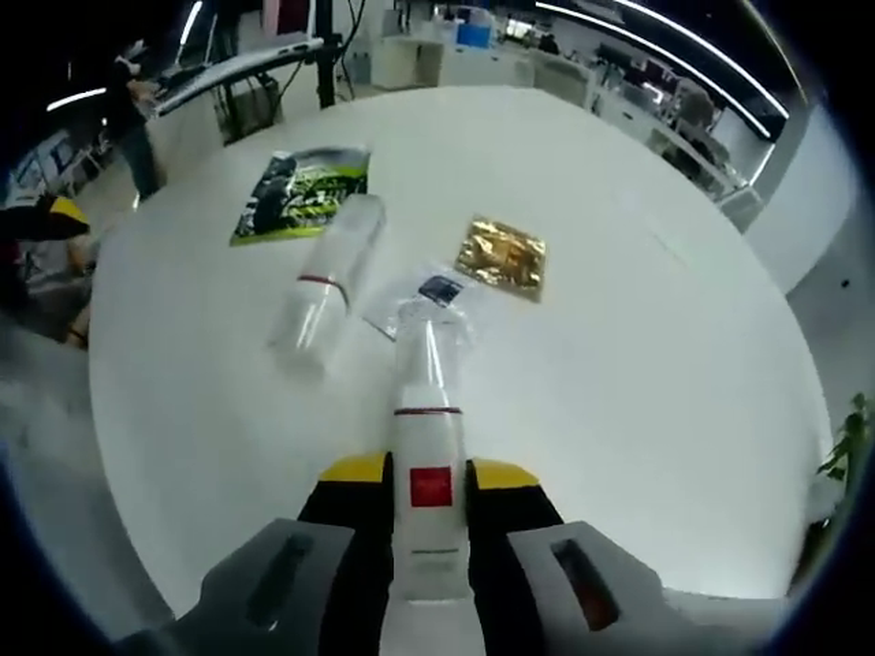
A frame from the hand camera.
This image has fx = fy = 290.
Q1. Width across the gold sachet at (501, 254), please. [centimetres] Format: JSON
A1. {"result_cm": 6.5}

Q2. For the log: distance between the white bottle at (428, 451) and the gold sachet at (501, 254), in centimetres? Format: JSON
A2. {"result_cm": 15.5}

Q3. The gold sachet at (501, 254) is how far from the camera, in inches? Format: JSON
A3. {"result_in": 8.1}

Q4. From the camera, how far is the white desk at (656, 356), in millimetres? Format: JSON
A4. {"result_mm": 179}

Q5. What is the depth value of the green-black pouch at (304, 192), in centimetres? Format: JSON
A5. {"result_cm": 22.5}

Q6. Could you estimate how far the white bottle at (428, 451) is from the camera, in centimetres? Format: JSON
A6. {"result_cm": 10.2}

